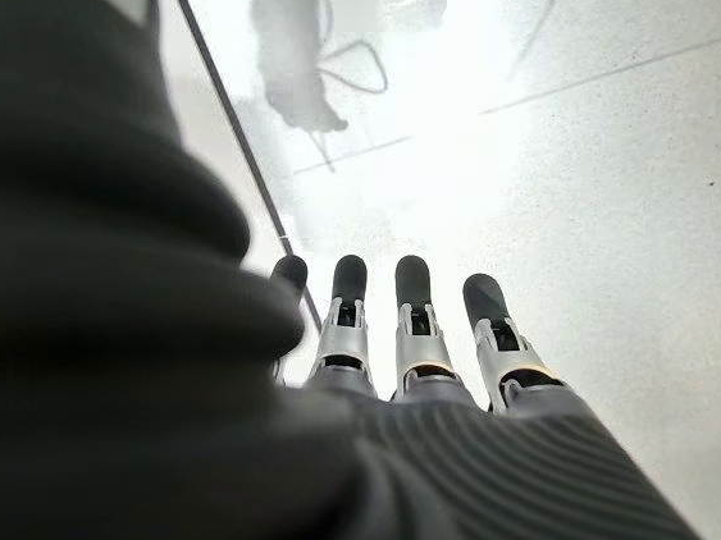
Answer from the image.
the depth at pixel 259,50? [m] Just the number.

0.526

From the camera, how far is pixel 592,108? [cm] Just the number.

51.7

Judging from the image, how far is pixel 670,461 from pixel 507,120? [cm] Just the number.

69.2

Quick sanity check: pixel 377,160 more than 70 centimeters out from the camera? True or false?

False

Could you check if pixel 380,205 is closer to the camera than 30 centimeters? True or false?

False

